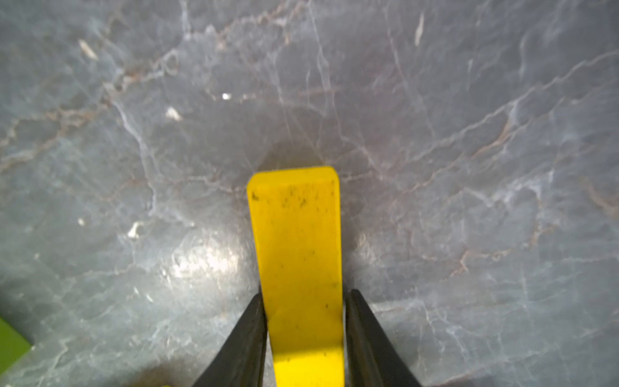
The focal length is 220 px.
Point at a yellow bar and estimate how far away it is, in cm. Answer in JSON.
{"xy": [293, 198], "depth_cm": 7.0}
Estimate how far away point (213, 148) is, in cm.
7.9
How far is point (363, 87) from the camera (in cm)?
7.5
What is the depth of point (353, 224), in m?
0.089
